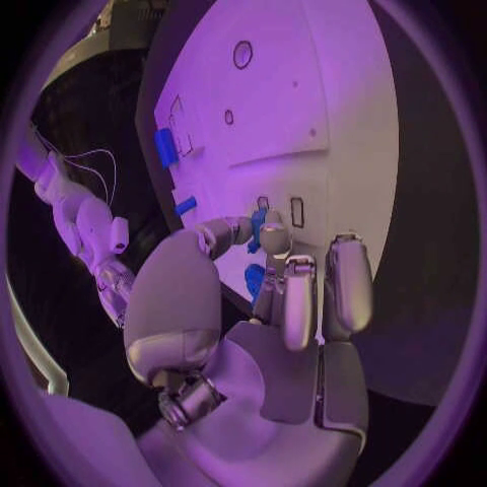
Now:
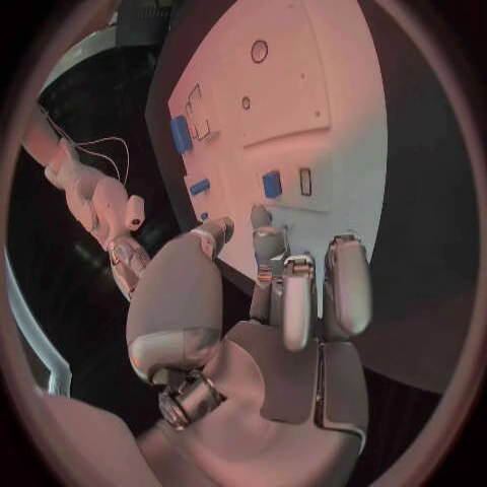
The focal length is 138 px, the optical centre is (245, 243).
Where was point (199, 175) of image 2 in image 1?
[185, 192]
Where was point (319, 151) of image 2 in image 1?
[313, 178]
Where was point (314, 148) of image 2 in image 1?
[308, 174]
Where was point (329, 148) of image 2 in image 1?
[326, 175]
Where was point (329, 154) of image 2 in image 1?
[326, 182]
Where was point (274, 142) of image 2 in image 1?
[262, 164]
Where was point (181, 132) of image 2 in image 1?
[165, 146]
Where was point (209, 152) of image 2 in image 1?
[194, 169]
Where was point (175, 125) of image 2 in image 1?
[160, 137]
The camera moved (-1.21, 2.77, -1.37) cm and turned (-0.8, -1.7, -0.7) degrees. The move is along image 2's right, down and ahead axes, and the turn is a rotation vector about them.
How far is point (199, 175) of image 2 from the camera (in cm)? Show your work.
Same point in image 1: (185, 192)
Lens distortion: too large to triangulate
Estimated depth: about 26.5 cm
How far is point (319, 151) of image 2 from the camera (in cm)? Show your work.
Same point in image 1: (313, 178)
Lens distortion: too large to triangulate
Estimated depth: about 10.9 cm
